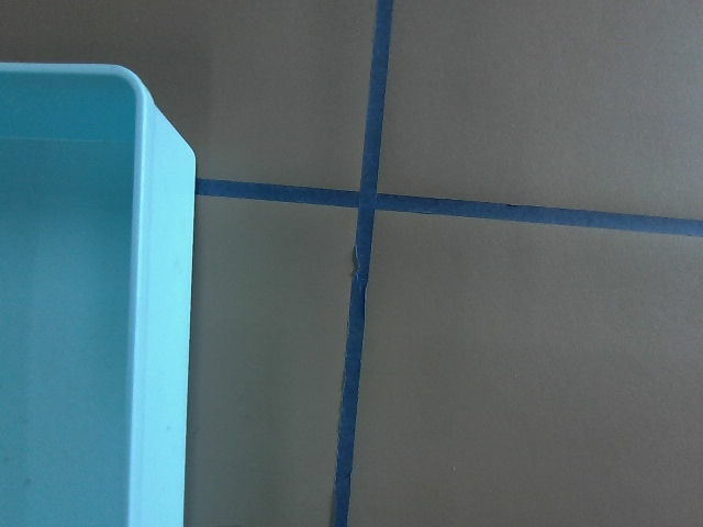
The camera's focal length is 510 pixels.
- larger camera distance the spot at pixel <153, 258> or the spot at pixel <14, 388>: spot at pixel <14, 388>
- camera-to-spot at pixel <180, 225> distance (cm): 27.8
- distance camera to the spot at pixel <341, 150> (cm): 31.3
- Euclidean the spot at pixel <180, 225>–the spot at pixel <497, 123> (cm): 19.8
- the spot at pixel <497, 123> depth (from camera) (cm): 31.4
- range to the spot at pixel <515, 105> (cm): 31.4
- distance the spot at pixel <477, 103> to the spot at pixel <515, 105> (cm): 2.4
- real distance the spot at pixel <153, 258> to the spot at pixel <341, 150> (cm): 13.7
